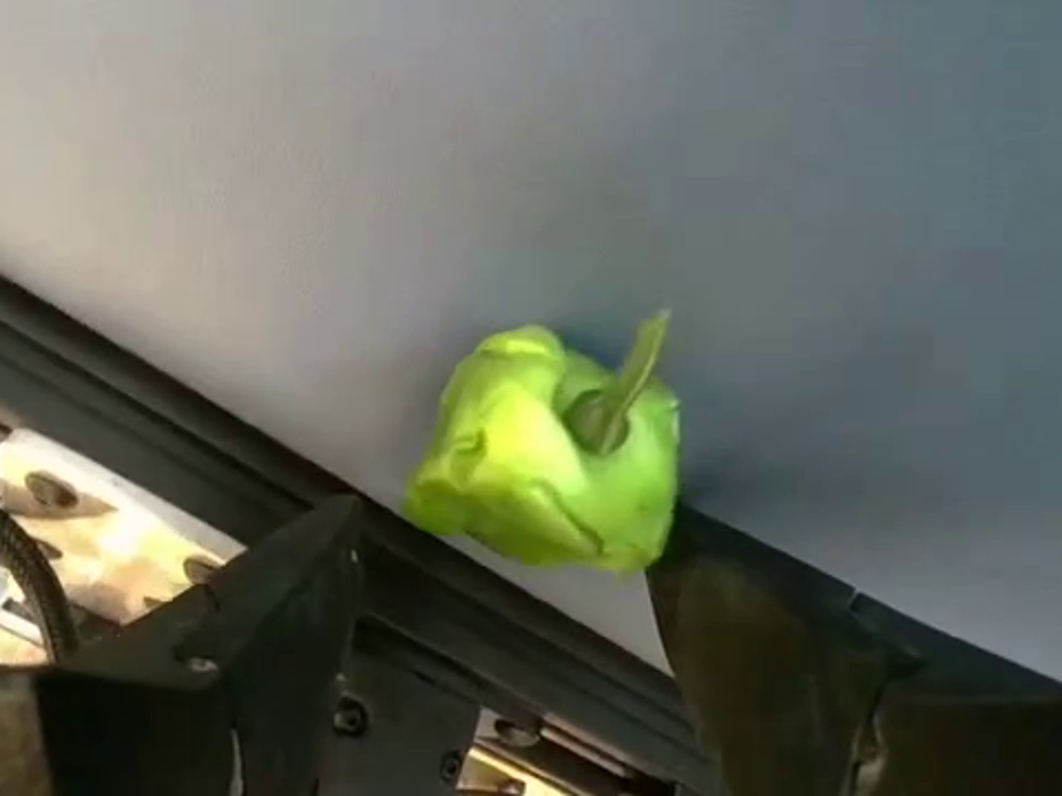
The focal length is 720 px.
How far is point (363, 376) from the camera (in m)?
0.106
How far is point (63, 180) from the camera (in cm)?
9.2
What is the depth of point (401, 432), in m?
0.115
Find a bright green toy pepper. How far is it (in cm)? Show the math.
Position in the image: (549, 449)
Edges: (435, 432), (680, 444)
Size in pixels = √((680 - 435)² + (444 - 432)²) = 245 px
True size ≈ 3.0 cm
Distance = focal length × true size / size in pixels = 720 × 3.0 / 245 = 8.8 cm
